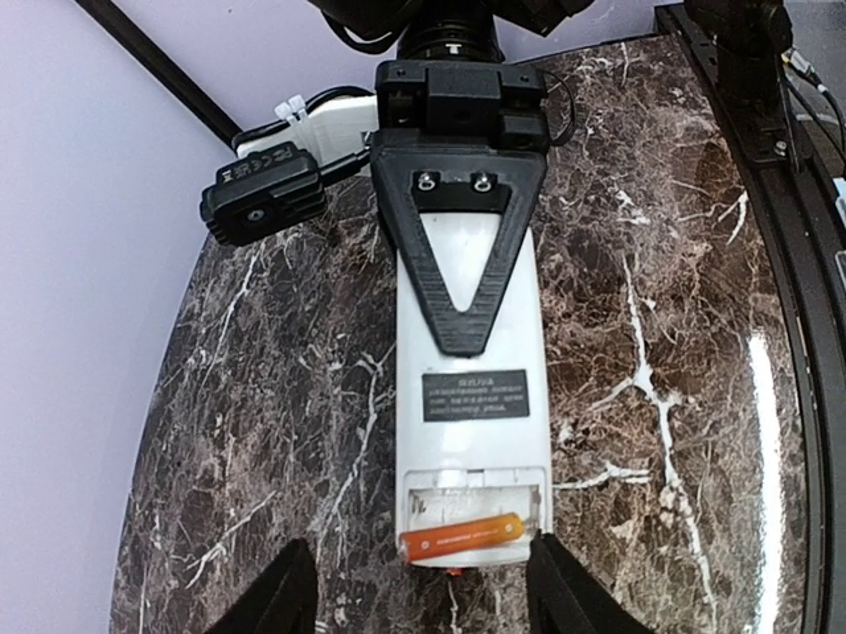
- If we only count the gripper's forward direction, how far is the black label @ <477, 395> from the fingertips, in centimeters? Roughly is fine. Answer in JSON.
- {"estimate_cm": 7}
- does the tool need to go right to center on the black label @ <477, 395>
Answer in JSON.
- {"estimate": true}
